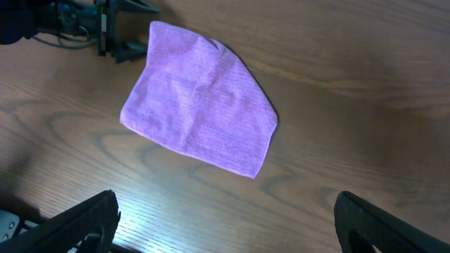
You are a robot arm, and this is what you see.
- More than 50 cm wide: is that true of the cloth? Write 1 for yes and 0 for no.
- 0
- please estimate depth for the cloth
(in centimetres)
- About 43.5 cm.
